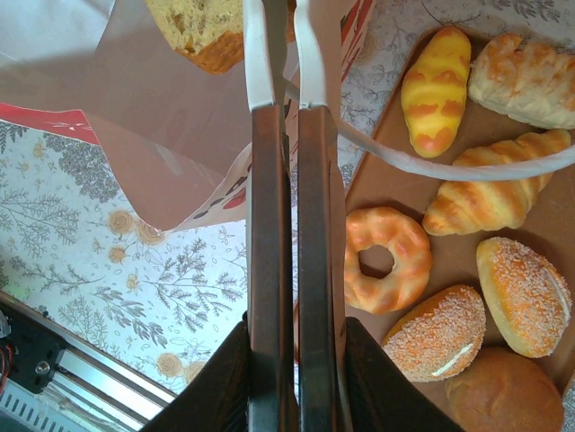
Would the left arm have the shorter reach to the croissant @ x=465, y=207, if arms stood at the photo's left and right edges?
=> no
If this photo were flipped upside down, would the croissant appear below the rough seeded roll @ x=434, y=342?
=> yes
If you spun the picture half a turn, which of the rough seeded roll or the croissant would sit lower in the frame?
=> the croissant
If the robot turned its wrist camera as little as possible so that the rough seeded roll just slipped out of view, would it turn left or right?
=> left
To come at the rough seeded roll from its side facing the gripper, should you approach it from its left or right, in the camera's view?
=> left
